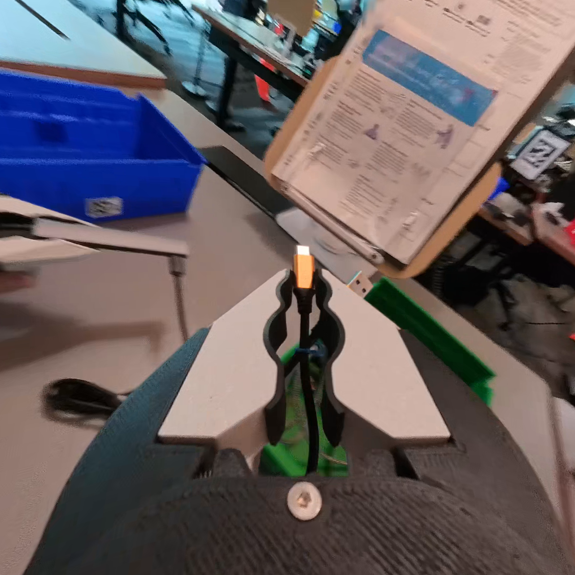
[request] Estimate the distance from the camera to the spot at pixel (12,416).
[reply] 26.4 cm
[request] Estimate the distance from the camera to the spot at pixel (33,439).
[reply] 25.8 cm
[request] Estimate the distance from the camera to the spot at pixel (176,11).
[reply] 473.3 cm
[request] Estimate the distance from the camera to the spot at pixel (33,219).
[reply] 26.7 cm
